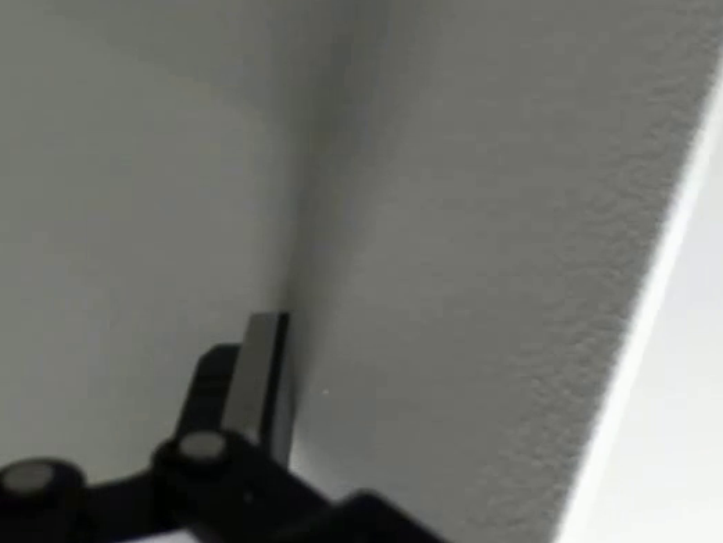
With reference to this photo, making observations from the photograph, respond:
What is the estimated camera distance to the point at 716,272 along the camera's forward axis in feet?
1.386

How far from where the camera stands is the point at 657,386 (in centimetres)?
42.7

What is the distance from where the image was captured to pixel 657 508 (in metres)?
0.432

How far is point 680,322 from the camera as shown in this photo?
42.3 centimetres

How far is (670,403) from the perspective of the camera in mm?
427
